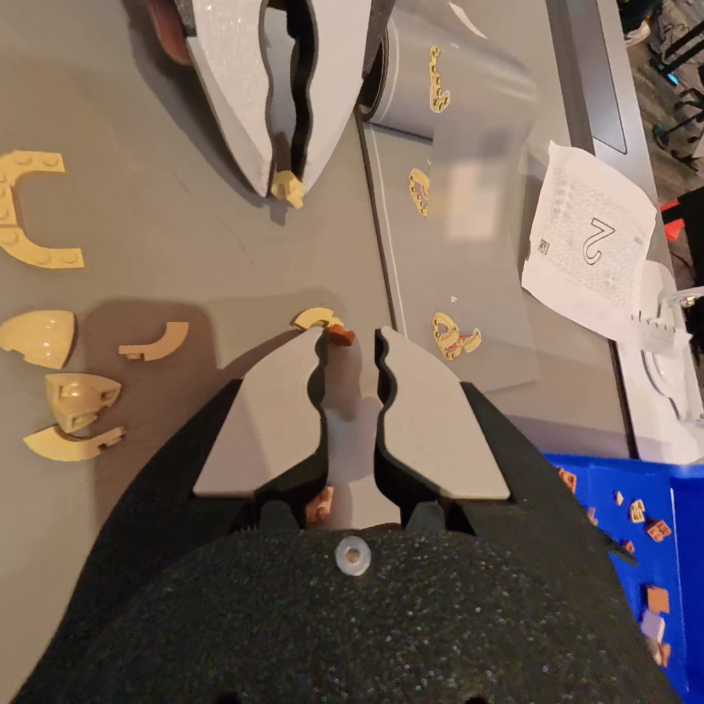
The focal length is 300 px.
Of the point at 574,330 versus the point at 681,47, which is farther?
the point at 681,47

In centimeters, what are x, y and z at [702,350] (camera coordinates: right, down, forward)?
(167.3, -0.6, 140.9)

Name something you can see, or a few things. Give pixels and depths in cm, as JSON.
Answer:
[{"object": "white printed sheet", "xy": [594, 236], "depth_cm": 27.7}, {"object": "blue box", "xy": [628, 564], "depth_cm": 23.3}]

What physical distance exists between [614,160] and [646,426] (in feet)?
1.016

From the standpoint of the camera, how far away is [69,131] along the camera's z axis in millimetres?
125

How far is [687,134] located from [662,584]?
5.135 metres

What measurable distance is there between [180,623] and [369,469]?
0.127 metres

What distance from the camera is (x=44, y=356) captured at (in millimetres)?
106

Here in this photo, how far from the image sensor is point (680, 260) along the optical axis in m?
2.609

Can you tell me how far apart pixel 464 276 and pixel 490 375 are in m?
0.072

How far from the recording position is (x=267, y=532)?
0.172ft

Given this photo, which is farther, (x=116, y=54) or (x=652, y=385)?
(x=652, y=385)

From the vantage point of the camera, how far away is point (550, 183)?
255 mm

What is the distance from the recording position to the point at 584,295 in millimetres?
262

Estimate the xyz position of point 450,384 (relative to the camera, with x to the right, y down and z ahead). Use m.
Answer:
(0.031, 0.010, 0.094)

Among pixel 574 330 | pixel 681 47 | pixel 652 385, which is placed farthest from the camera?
pixel 681 47

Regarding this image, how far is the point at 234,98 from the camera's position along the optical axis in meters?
0.111

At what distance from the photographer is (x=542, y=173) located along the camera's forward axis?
280mm
